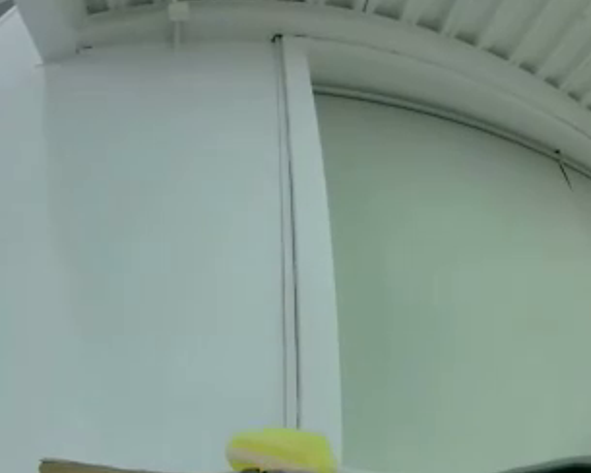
Input: Depth of the surface at (421, 125) minus depth of the surface at (477, 342)? In cm, please. Tell me briefly.
Output: Close to 62.1 cm.
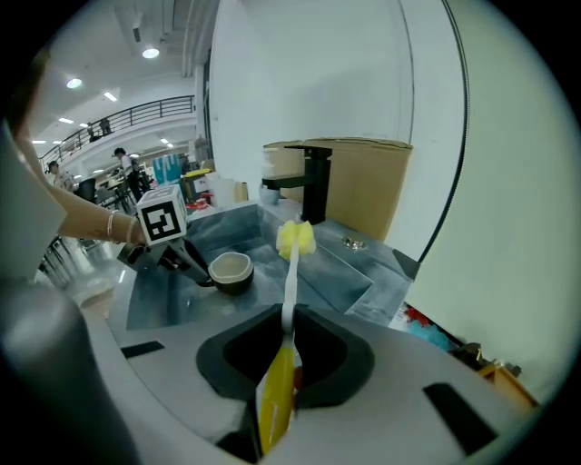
Input: Depth of the surface at (364, 216) minus depth of the surface at (407, 173)? In cm, please. Tell me briefly.
Output: Close to 9.7 cm.
